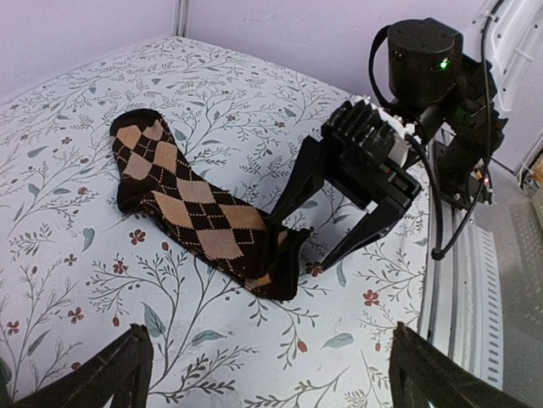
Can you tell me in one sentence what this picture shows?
A black robotic gripper is at one end of a brown and tan argyle sock lying on a white surface with a floral pattern.
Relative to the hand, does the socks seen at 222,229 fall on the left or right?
left
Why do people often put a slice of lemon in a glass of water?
It gives the water a fresh, slightly tangy flavour.
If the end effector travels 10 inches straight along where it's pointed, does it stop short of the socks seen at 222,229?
Nope
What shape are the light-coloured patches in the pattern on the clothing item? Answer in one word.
Diamond
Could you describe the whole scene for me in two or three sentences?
A dark sock with a diamond pattern lies on a white covering printed with leafy sprigs and small red flowers. A black robot arm with cables and a small green light reaches in from the right, its gripper at one end of the sock. Two dark gripper fingers also poke in at the bottom of the view, and a pale wall stands behind.
